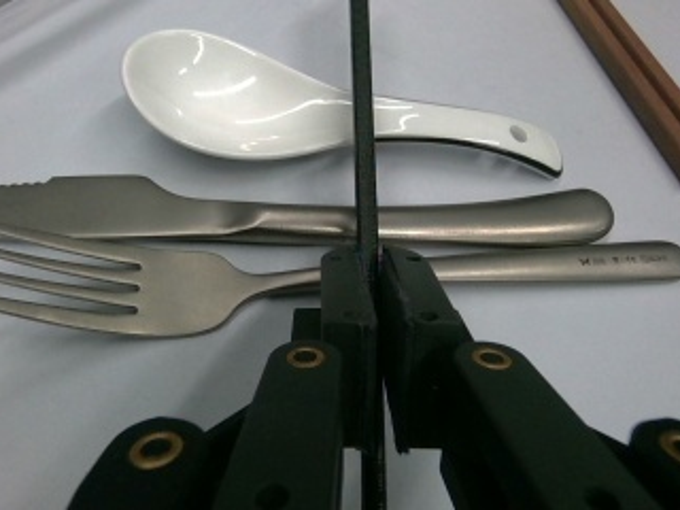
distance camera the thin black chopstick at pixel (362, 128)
4.7 in
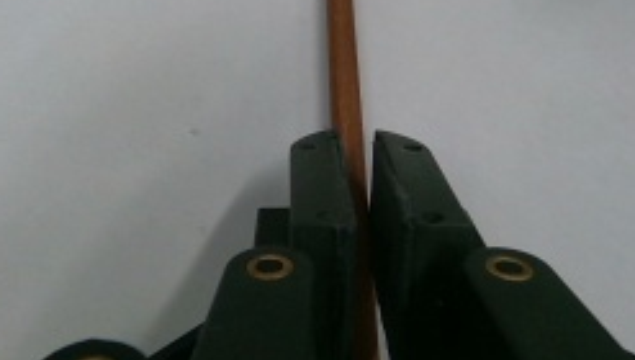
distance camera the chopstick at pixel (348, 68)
5.0 in
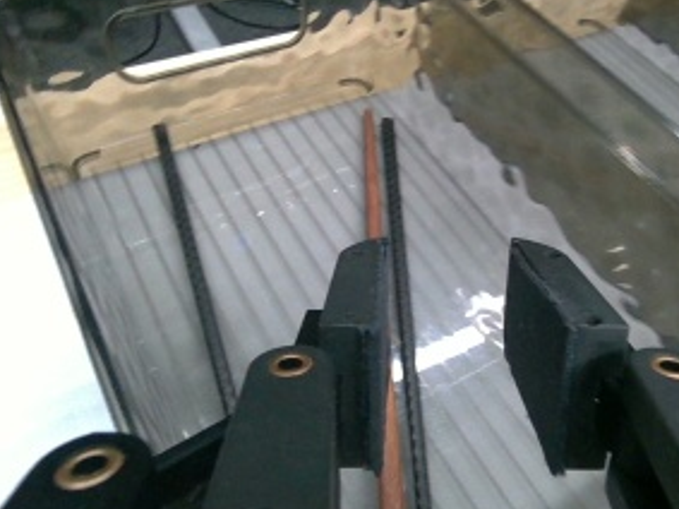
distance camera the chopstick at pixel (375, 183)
9.4 in
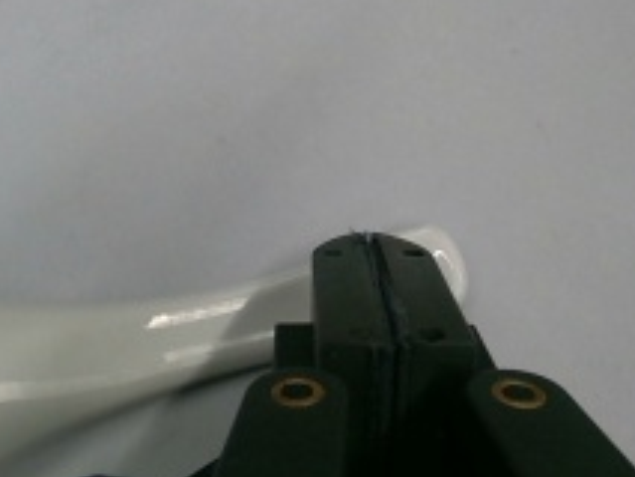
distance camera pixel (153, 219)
4.8 in
